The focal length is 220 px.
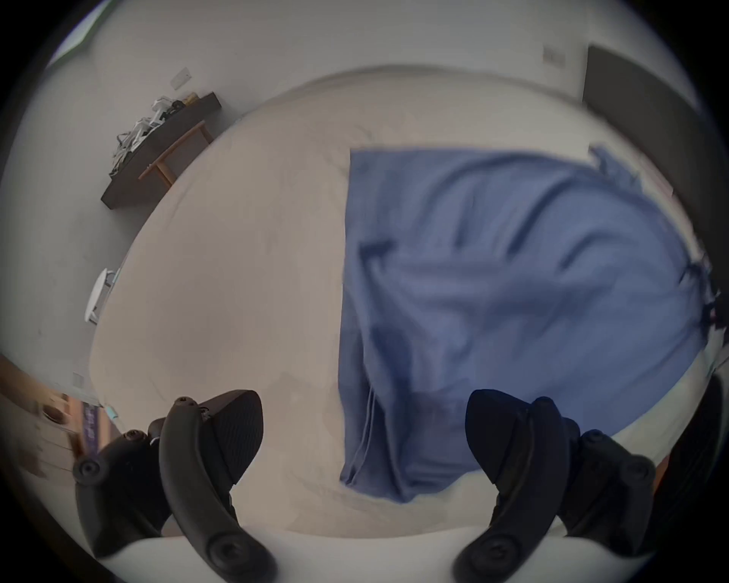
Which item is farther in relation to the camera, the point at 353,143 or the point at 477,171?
the point at 353,143

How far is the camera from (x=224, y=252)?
22.1cm

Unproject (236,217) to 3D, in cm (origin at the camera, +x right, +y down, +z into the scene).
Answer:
(-17.4, -10.2, 24.9)

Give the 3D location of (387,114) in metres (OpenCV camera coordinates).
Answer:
(0.045, -0.348, 0.326)

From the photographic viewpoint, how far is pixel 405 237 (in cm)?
18.0

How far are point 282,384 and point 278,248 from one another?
0.429 ft

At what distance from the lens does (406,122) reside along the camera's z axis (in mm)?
294

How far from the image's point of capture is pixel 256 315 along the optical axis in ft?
0.569

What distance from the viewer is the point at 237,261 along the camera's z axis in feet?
0.684

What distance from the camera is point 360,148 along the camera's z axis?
0.266 m

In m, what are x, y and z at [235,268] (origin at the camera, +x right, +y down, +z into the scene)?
(-0.139, -0.026, 0.205)

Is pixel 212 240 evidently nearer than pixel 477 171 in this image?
No

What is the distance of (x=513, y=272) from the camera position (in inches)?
5.82

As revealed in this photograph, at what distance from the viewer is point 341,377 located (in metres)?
0.140

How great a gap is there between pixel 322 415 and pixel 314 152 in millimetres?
347

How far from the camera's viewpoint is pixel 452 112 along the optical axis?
30.4cm

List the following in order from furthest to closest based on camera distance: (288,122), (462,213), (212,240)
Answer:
1. (288,122)
2. (212,240)
3. (462,213)

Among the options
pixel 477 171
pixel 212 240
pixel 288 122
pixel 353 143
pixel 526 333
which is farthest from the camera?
pixel 288 122

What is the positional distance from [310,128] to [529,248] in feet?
1.472

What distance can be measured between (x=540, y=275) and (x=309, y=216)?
22.9cm

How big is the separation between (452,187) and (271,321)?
0.219 metres

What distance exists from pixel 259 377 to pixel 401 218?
184 millimetres

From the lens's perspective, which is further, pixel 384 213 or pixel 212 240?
pixel 212 240
